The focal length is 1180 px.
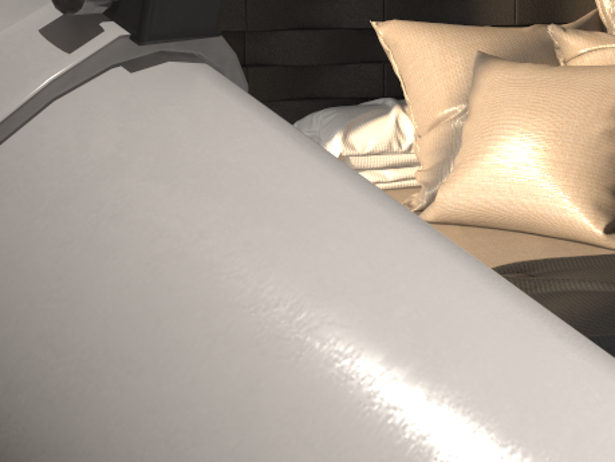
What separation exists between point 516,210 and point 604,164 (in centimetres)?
21

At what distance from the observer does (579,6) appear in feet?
11.6

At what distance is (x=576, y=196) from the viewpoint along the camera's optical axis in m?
2.39

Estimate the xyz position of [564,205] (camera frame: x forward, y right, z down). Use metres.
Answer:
(2.40, 0.53, -0.05)

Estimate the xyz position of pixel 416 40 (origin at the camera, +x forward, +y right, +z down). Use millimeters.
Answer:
(2921, 271, -472)

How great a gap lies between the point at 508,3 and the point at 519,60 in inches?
26.1

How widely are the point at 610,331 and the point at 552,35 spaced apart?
3.82ft

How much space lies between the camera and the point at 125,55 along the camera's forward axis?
0.20 metres

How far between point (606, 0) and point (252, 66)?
0.99 m

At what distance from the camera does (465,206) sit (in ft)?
8.36

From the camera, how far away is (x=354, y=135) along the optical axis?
3.00 m

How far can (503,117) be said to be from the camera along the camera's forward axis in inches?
99.9

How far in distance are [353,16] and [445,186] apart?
38.0 inches

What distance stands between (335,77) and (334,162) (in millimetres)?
3239

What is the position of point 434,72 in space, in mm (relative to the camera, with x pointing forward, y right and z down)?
(2864, 311, -385)

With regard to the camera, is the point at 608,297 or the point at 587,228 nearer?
the point at 608,297

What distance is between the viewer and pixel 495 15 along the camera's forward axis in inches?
136

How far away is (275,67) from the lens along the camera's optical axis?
132 inches

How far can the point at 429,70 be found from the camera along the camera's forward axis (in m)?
2.88
